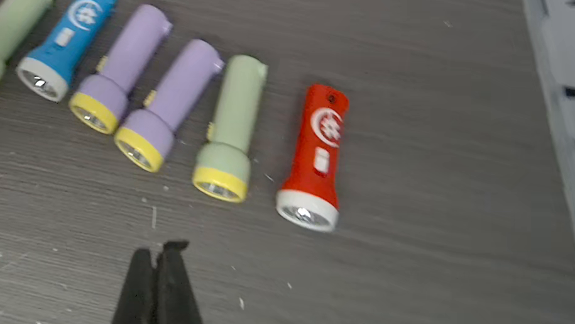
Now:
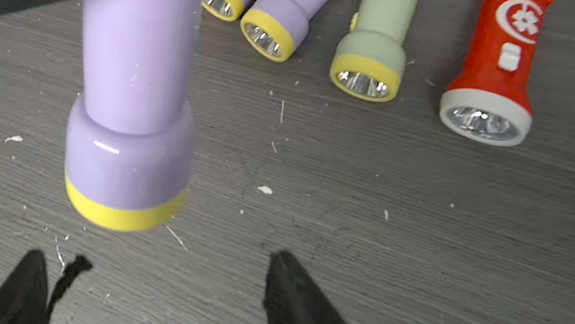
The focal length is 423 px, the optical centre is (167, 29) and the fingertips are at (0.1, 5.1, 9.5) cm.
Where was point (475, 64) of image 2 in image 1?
[299, 168]
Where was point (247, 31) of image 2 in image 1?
[121, 146]
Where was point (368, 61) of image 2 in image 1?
[223, 173]
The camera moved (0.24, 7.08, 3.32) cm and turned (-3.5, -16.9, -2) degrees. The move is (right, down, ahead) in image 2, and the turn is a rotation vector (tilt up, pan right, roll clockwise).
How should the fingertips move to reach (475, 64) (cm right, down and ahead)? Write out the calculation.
Match in image 1: (299, 168)
Lens distortion: small, but non-square pixels can throw off triangulation
Depth ≈ 27.3 cm
Right of the camera ≈ 20.0 cm
Down from the camera ≈ 2.1 cm
Offset = (right, down, depth) - fingertips = (20.0, 2.1, 27.3) - (0.1, 5.1, 9.5) = (19.9, -3.0, 17.8) cm
Between the fingers? no
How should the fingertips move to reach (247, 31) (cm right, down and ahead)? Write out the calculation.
Match in image 1: (121, 146)
Lens distortion: small, but non-square pixels can throw off triangulation
Depth ≈ 33.6 cm
Right of the camera = (x - centre x) · depth / focal length = (247 - 167) · 33.6 / 423 = 6.4 cm
Down from the camera = (y - centre y) · depth / focal length = (31 - 29) · 33.6 / 423 = 0.2 cm
Offset = (right, down, depth) - fingertips = (6.4, 0.2, 33.6) - (0.1, 5.1, 9.5) = (6.3, -4.9, 24.1) cm
Between the fingers? no
